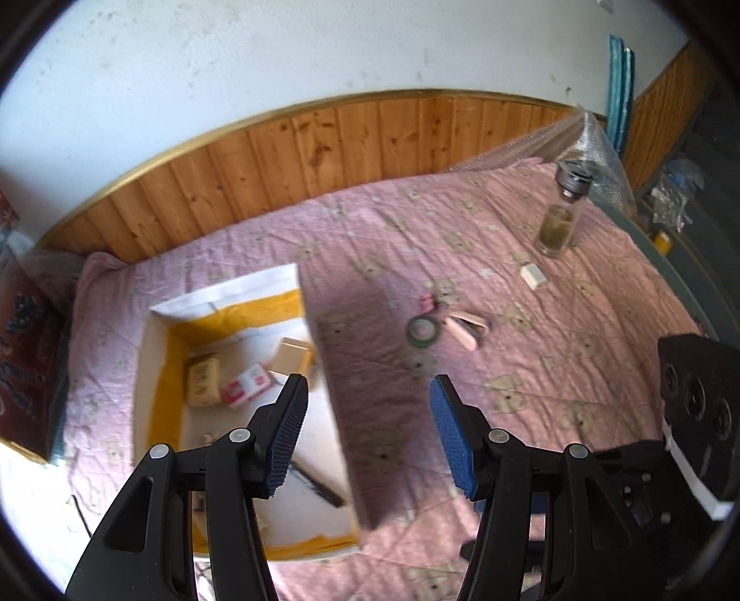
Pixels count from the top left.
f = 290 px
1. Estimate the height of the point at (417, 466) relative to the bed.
About 0.0 cm
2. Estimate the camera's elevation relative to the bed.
About 34.6 cm
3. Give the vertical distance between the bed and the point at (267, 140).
About 17.1 cm
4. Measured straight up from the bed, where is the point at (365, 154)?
About 8.1 cm
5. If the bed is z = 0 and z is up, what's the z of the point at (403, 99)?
About 20.5 cm
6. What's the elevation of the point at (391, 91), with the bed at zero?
About 22.7 cm
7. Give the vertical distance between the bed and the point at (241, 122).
About 22.6 cm
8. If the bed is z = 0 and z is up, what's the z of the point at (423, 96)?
About 21.0 cm
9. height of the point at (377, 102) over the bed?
About 20.4 cm
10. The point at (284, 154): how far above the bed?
About 12.6 cm
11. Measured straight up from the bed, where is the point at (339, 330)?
About 0.0 cm
